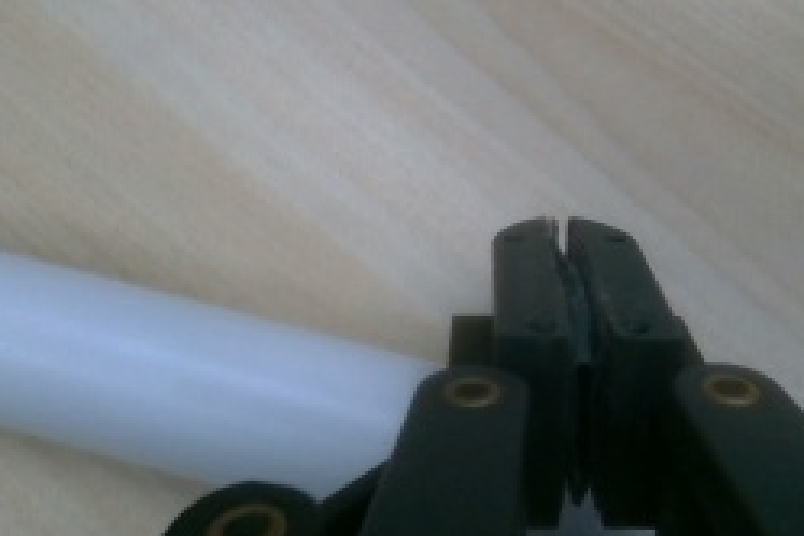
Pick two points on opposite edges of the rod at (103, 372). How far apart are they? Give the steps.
Real size ≈ 2.5 cm
Opposite edges: (84, 447), (126, 285)
Size in pixels = √((126 − 84)² + (447 − 285)²) = 167 px
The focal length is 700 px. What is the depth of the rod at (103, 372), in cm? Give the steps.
Distance from the camera = focal length × real size ÷ size in pixels = 700 × 2.5 ÷ 167 = 10.5 cm
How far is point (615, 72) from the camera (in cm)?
14.7
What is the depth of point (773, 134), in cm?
14.6
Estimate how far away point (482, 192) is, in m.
0.137
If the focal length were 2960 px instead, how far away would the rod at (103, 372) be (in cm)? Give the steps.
Distance from the camera = focal length × real size ÷ size in pixels = 2960 × 2.5 ÷ 167 = 44.3 cm
